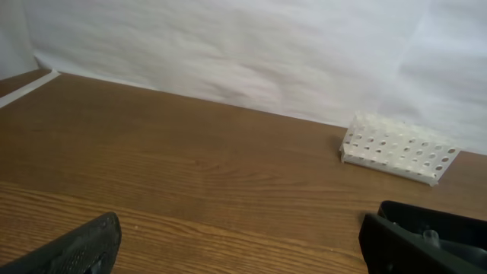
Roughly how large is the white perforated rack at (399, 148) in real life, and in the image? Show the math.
True size ~ 18.7 cm
Opposite edges: (346, 134), (450, 162)
Size in the image = sqrt((450 - 346)**2 + (162 - 134)**2) = 108 px
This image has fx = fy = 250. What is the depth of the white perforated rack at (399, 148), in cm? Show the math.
Distance from the camera = focal length * true size / size in the image = 250 * 18.7 / 108 = 43.3 cm
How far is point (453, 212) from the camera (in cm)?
40.9
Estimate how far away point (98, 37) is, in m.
0.592
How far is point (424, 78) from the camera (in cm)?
56.2
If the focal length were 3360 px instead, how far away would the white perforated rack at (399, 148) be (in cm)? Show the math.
Distance from the camera = focal length * true size / size in the image = 3360 * 18.7 / 108 = 581.8 cm
